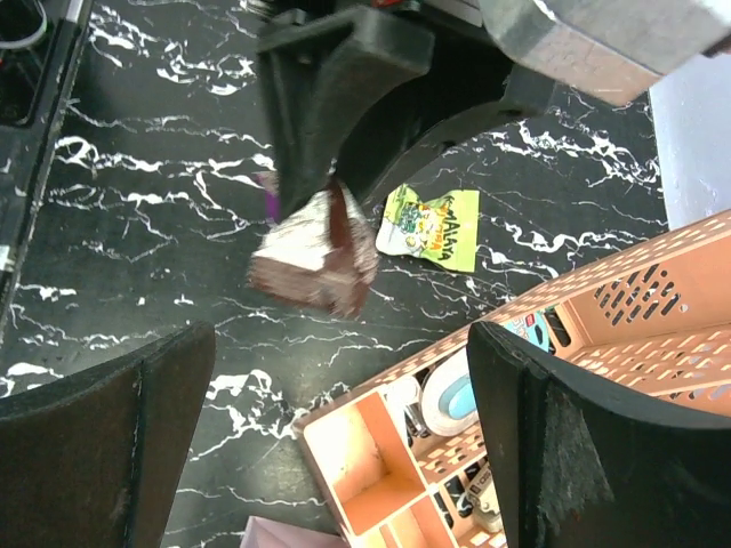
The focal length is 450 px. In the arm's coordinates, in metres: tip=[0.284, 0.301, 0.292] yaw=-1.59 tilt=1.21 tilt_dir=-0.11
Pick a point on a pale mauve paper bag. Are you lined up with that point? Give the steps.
Pale mauve paper bag: at (270, 530)
Spot straight below the gripper: (272, 390)
Error right in the picture ≈ 0.003 m
Error up in the picture ≈ -0.109 m
Picture right, in the arm's axes = (cos(yaw), sin(yaw)) = (cos(-1.59), sin(-1.59)) = (-0.019, -1.000)
Picture up, in the arm's axes = (-sin(yaw), cos(yaw)) = (1.000, -0.019)
Move = error right × picture right + error up × picture up = 0.003 × (-0.019, -1.000) + (-0.109) × (1.000, -0.019) = (-0.109, -0.001) m
New position = tip + move = (0.284, 0.301) + (-0.109, -0.001) = (0.175, 0.300) m
Distance to move = √((-0.109)² + (-0.001)²) = 0.109 m
Lined up (within 0.02 m)? 0.109 ≥ 0.02, so no
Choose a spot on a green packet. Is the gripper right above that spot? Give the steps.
Green packet: at (435, 231)
Spot straight below the gripper: (272, 390)
Error right in the picture ≈ 0.152 m
Error up in the picture ≈ 0.159 m
Picture right, in the arm's axes = (cos(yaw), sin(yaw)) = (cos(-1.59), sin(-1.59)) = (-0.019, -1.000)
Picture up, in the arm's axes = (-sin(yaw), cos(yaw)) = (1.000, -0.019)
Move = error right × picture right + error up × picture up = 0.152 × (-0.019, -1.000) + 0.159 × (1.000, -0.019) = (0.156, -0.155) m
New position = tip + move = (0.284, 0.301) + (0.156, -0.155) = (0.440, 0.146) m
Distance to move = √(0.156² + (-0.155)²) = 0.220 m
Lined up (within 0.02 m)? 0.220 ≥ 0.02, so no
